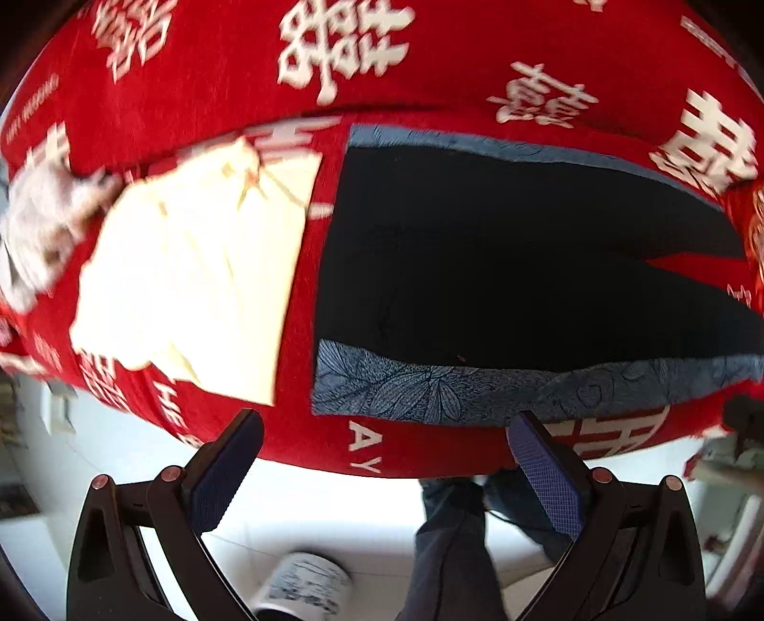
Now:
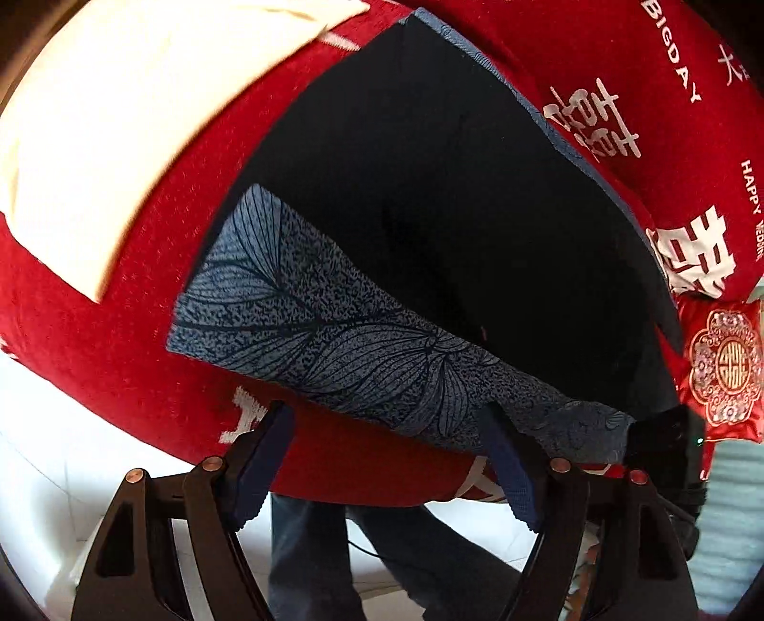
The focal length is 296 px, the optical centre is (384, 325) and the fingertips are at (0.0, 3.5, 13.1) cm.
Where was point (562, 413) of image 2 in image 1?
[555, 384]
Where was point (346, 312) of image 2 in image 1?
[381, 376]
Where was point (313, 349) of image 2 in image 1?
[370, 396]
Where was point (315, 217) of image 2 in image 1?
[350, 341]
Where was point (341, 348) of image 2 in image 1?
[382, 392]
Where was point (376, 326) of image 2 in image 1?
[397, 377]
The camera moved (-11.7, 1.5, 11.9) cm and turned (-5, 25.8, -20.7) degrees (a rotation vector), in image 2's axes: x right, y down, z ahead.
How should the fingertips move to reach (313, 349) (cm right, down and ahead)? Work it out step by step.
Same point in image 1: (370, 396)
Lens distortion: small
Without the rotation = (370, 396) rotated by (5, -25.8, 20.7) degrees = (203, 341)
Parallax in x = 203 - 313 = -110 px
Pixels from centre = 203 - 384 = -181 px
Depth = (focal length · move right - pixels from centre · move ahead) / parallax = (296 · (-11.7) - (-181) · 11.9) / (-110) = (-3463.2 - (-2153.9)) / (-110) = -1309.3 / (-110) = 11.9 cm
Right of the camera = (x - centre x) · depth / focal length = (313 - 384) · 11.9 / 296 = -2.9 cm
Down from the camera = (y - centre y) · depth / focal length = (349 - 325) · 11.9 / 296 = 1.0 cm
Offset = (right, down, depth) - fingertips = (-2.9, 1.0, 11.9) - (0.0, 3.5, 13.1) = (-2.9, -2.5, -1.2) cm
Between the fingers? no
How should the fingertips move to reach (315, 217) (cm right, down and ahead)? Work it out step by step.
Same point in image 1: (350, 341)
Lens distortion: small
Without the rotation = (350, 341) rotated by (5, -25.8, 20.7) degrees = (200, 273)
Parallax in x = 200 - 315 = -115 px
Pixels from centre = 200 - 384 = -184 px
Depth = (focal length · move right - pixels from centre · move ahead) / parallax = (296 · (-11.7) - (-184) · 11.9) / (-115) = (-3463.2 - (-2189.6)) / (-115) = -1273.6 / (-115) = 11.1 cm
Right of the camera ≈ -2.7 cm
Down from the camera ≈ -4.3 cm
Offset = (right, down, depth) - fingertips = (-2.7, -4.3, 11.1) - (0.0, 3.5, 13.1) = (-2.7, -7.8, -2.0) cm
Between the fingers? no
